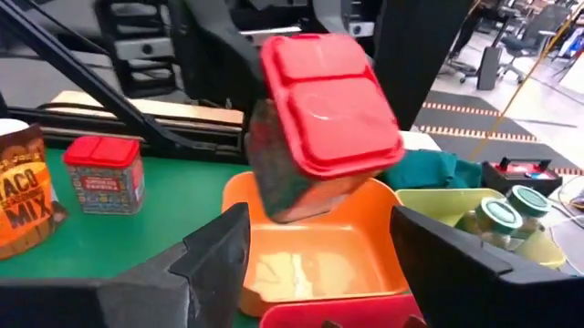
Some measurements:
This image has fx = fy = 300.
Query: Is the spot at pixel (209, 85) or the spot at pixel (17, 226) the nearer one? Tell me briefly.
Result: Looks like the spot at pixel (209, 85).
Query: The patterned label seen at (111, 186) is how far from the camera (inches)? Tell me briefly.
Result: Maybe 13 inches.
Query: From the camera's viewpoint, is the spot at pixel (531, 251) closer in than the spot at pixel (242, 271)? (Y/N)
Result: N
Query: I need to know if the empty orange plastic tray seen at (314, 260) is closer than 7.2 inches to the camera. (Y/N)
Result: N
